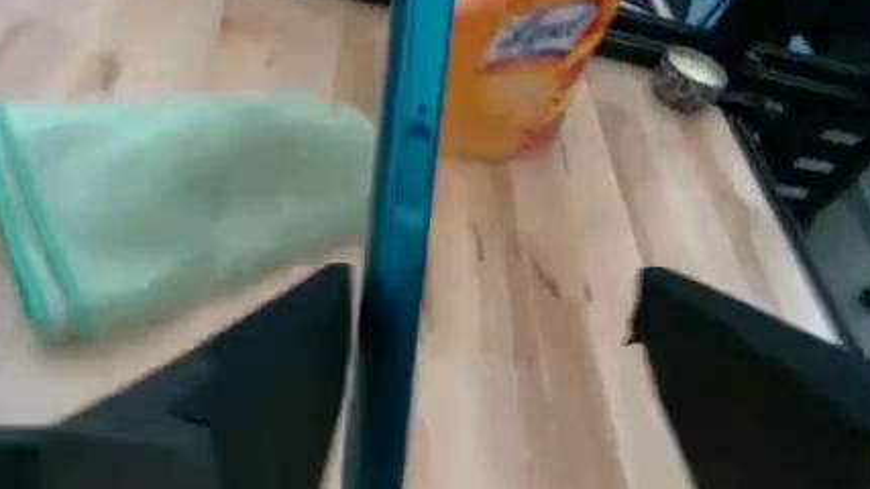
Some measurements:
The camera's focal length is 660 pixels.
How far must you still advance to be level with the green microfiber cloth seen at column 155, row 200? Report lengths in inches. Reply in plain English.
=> Along where the gripper points, the separation between its tips and the green microfiber cloth seen at column 155, row 200 is 8.2 in.
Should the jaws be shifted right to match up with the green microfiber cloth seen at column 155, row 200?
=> no
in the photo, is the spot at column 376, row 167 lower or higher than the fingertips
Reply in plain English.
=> The spot at column 376, row 167 is higher in the photo.
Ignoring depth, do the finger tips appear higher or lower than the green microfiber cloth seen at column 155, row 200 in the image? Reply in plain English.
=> In the image, the finger tips appear lower than the green microfiber cloth seen at column 155, row 200.
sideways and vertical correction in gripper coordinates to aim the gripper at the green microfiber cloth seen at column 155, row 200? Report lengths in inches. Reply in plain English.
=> The in-plane displacement from the gripper axis to the green microfiber cloth seen at column 155, row 200 amounts to 6.1 in left and 2.5 in down.
